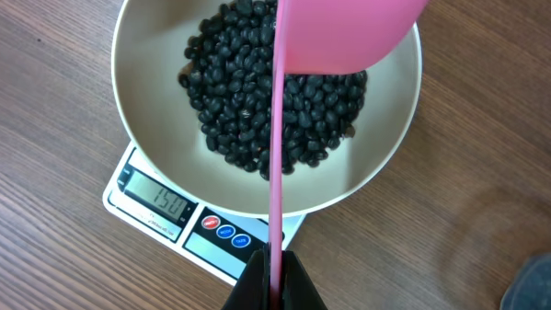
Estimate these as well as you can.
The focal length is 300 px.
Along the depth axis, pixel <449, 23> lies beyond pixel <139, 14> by 10 centimeters.
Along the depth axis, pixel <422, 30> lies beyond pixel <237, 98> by 6 centimeters.
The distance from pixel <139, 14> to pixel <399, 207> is 24 centimeters.
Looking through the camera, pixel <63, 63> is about 26 centimeters away.
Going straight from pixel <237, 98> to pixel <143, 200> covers 12 centimeters.
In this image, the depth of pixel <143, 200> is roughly 24 centimeters.
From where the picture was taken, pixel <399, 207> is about 26 centimeters away.
